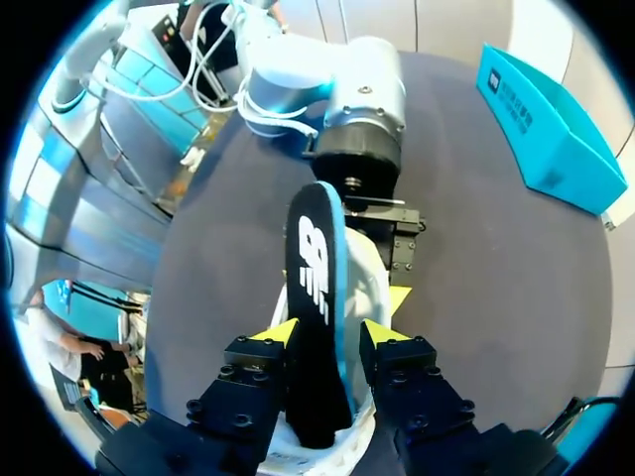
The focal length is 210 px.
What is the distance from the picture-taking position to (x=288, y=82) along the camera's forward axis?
0.623ft

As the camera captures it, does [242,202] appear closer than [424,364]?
No

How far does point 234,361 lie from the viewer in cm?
7.5

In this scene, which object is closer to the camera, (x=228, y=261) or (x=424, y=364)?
(x=424, y=364)

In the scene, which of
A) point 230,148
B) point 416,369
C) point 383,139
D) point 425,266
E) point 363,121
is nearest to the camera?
point 416,369

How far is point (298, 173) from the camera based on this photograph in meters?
0.299

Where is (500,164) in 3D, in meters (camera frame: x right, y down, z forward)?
(0.283, -0.133, 0.244)

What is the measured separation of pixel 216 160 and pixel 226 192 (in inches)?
4.40

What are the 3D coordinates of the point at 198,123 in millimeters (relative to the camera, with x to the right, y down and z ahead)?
(-1558, -1424, 1796)

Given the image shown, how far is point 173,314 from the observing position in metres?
0.258

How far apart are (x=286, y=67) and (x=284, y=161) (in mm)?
159

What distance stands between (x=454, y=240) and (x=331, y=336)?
20.2 cm

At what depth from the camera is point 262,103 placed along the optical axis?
229 millimetres

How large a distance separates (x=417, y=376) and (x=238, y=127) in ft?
1.695

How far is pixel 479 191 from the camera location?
0.773 feet

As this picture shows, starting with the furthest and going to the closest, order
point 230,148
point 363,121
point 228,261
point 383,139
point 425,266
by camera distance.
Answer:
point 230,148 > point 228,261 > point 425,266 > point 363,121 > point 383,139

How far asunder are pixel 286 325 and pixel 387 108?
0.213 meters

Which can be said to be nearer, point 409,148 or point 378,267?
point 378,267

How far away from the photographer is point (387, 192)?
172 mm

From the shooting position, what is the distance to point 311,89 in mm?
210

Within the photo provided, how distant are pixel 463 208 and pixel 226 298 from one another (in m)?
0.338

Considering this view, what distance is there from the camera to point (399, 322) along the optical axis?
8.01 inches

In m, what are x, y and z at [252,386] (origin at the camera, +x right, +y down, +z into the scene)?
(-0.031, 0.056, 0.064)
